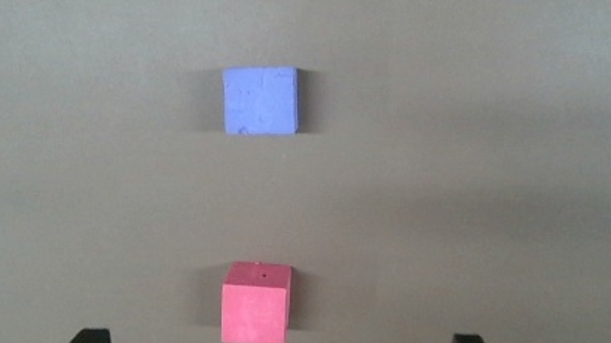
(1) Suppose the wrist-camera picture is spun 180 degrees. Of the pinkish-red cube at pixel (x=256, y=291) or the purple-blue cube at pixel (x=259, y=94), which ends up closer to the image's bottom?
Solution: the purple-blue cube
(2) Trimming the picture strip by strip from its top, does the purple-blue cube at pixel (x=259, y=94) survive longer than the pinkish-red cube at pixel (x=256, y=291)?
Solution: no
